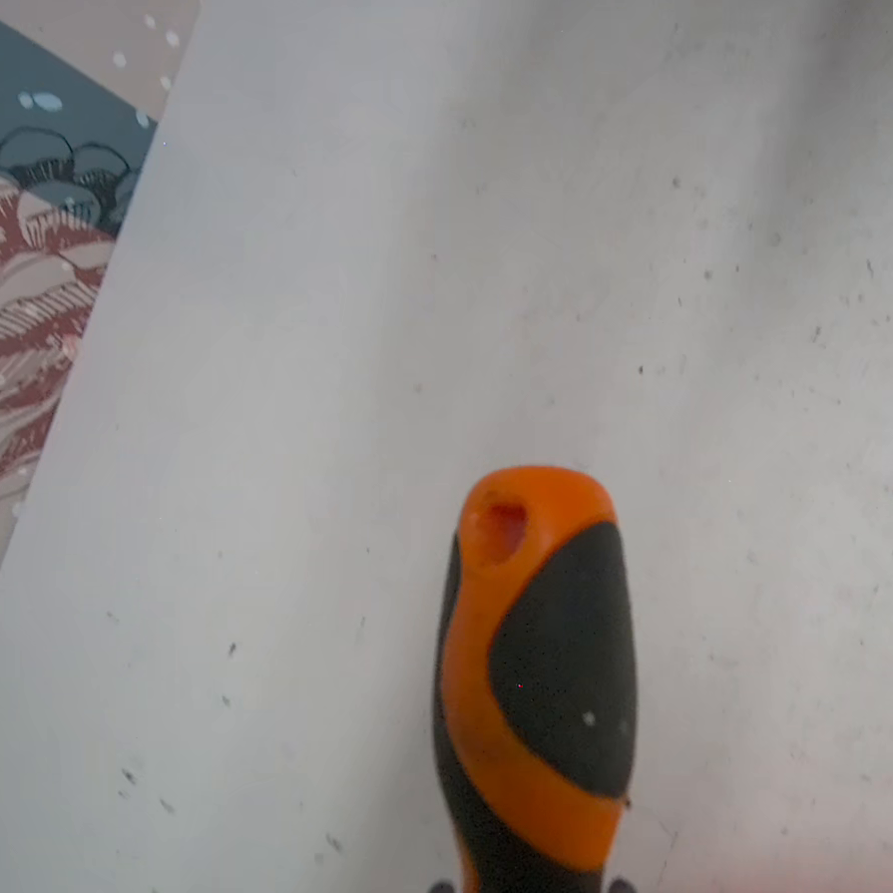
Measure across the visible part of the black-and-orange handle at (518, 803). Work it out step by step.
True size ~ 2.0 cm
Opposite edges: (448, 805), (623, 801)
Size in the image = sqrt((623 - 448)**2 + (805 - 801)**2) = 175 px
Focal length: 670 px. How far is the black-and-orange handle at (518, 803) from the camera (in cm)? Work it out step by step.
Distance = focal length * true size / size in the image = 670 * 2.0 / 175 = 7.7 cm
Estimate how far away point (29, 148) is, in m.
0.46
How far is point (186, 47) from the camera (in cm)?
50.9
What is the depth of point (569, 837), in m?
0.08
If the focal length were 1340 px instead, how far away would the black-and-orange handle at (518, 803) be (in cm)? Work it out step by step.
Distance = focal length * true size / size in the image = 1340 * 2.0 / 175 = 15.3 cm
